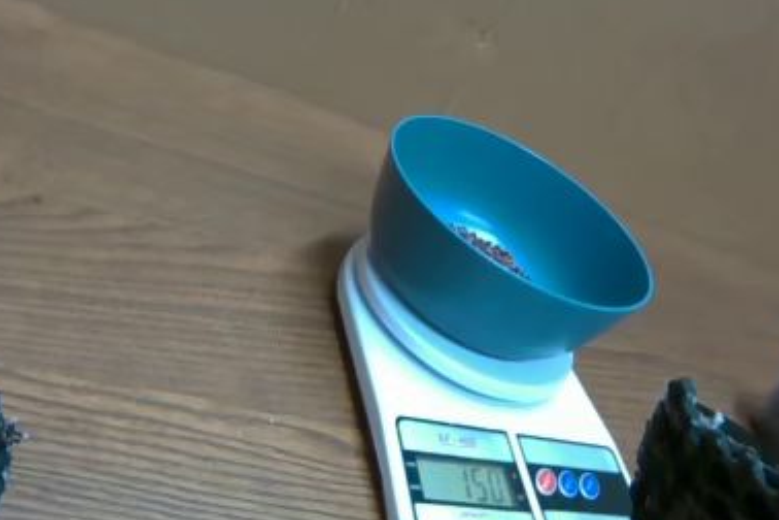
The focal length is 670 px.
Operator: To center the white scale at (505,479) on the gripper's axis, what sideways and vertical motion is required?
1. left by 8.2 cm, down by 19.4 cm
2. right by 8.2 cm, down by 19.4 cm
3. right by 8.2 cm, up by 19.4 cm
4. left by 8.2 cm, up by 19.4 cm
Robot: 2
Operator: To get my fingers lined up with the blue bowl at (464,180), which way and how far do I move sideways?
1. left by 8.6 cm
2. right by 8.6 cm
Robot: 2
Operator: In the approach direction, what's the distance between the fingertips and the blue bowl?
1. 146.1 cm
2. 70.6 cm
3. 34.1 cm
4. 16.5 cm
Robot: 3
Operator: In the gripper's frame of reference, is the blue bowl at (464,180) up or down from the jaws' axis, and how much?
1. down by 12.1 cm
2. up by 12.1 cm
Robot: 1
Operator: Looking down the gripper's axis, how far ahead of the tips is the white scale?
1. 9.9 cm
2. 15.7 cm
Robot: 2
